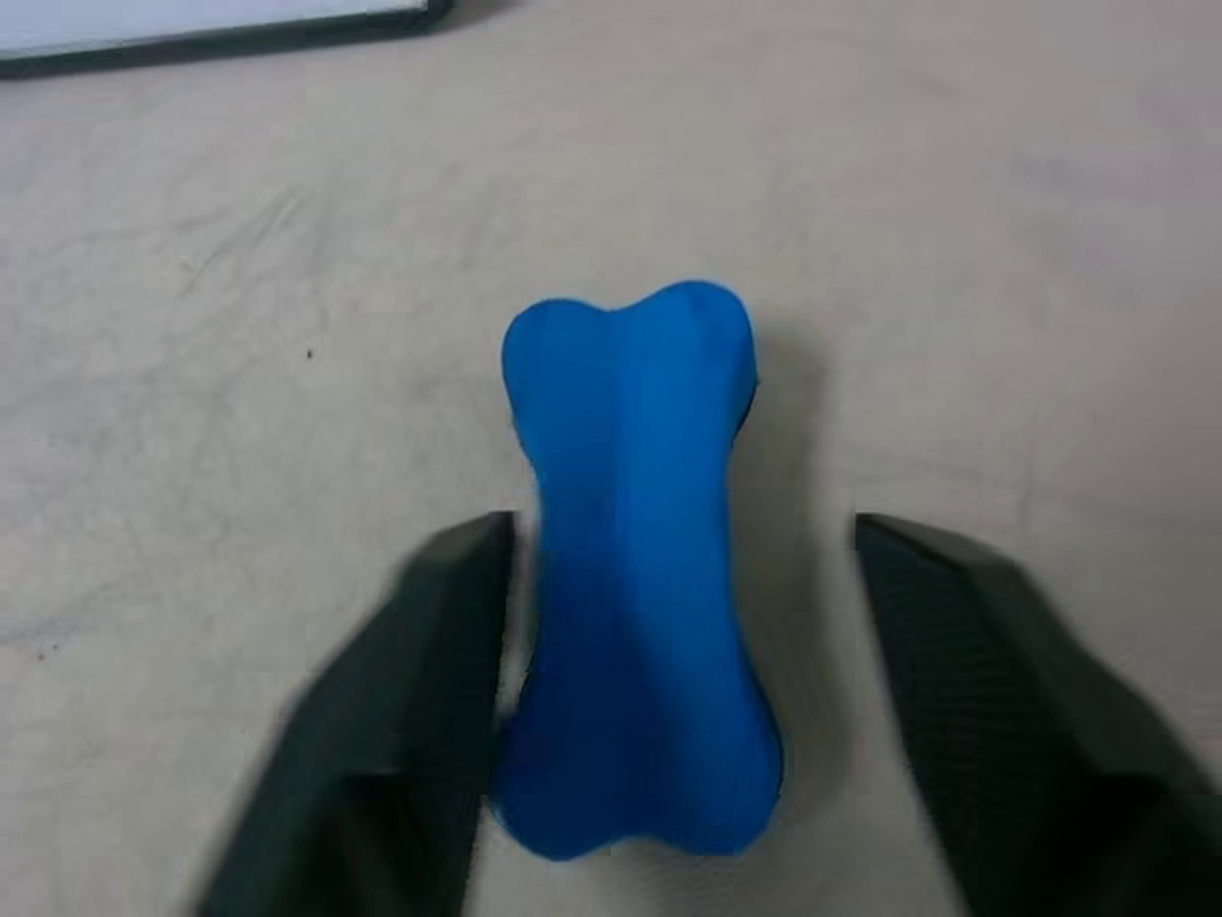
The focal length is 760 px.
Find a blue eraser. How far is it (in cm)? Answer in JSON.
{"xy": [642, 726], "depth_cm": 8.9}
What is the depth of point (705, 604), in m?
0.09
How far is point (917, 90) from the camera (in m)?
0.14
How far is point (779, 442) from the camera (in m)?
0.12
